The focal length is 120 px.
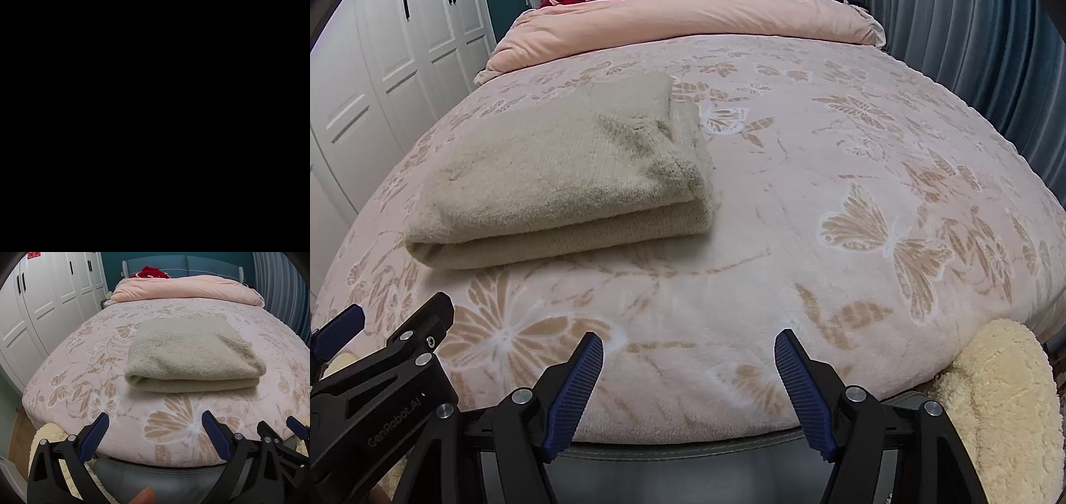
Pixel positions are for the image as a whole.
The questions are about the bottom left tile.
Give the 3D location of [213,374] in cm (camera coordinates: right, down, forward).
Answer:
(8.8, -0.6, 16.2)

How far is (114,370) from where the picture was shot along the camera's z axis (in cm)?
24.8

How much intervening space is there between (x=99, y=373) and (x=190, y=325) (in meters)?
0.233

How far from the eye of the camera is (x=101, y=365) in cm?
26.4

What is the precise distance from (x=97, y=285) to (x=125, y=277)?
49.4 centimetres

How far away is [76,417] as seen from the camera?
0.588 ft

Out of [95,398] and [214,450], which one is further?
[95,398]

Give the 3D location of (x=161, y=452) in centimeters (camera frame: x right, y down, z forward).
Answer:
(1.0, 10.5, 14.6)

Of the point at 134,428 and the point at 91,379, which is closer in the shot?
the point at 134,428

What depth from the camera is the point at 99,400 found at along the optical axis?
199 millimetres

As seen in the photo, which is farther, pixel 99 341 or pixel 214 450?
pixel 99 341

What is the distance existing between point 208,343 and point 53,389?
37.1 centimetres

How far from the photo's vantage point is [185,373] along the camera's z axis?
16.5 centimetres

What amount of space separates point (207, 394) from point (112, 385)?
0.175 metres

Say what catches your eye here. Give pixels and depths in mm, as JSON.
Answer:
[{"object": "beige knit sweater", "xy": [191, 357], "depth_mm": 175}]

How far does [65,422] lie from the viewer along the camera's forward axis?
17.2cm

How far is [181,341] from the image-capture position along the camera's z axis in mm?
198

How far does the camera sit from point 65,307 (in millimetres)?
880
